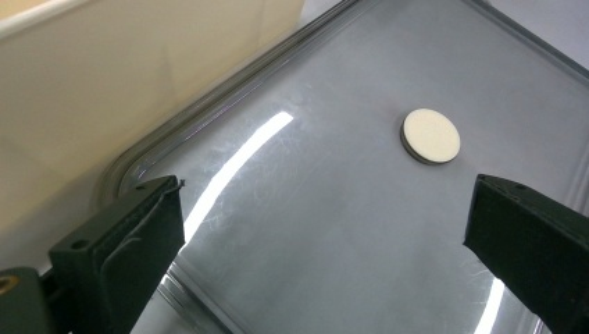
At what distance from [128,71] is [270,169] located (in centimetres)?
7.3

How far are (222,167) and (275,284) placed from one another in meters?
0.059

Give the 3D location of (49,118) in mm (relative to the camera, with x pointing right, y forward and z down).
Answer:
(-79, 96, -16)

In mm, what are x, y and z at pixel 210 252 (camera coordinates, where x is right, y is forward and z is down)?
(-36, 130, 37)

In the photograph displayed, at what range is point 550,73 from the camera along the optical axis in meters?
0.226

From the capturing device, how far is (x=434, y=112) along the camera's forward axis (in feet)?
0.597

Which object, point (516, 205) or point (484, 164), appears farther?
point (484, 164)

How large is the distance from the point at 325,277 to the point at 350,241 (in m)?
0.021

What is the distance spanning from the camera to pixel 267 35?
17.3cm

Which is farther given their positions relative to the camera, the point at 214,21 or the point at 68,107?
the point at 214,21

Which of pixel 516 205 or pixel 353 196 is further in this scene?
pixel 353 196

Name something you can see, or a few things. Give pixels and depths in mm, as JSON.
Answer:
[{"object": "disc", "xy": [431, 135], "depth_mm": 174}, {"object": "metal tray", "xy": [334, 265], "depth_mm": 138}]

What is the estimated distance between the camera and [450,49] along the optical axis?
0.216m

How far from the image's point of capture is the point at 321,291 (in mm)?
132

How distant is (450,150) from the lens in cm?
17.2

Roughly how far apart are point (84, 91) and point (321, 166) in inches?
4.14

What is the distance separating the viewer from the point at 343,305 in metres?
0.132

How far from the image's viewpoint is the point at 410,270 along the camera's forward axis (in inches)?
5.66
